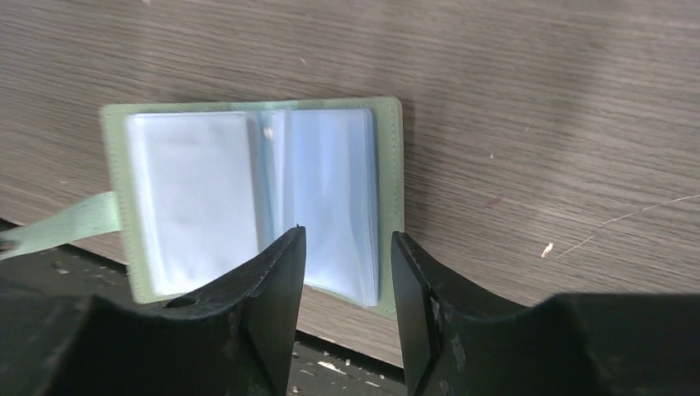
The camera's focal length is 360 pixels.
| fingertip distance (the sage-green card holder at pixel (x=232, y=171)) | 7.1 centimetres. |
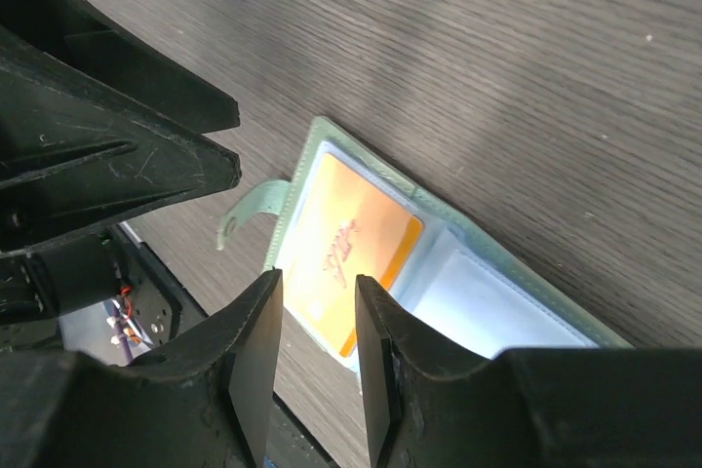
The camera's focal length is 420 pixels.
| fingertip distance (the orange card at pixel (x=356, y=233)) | 3.8 centimetres. |
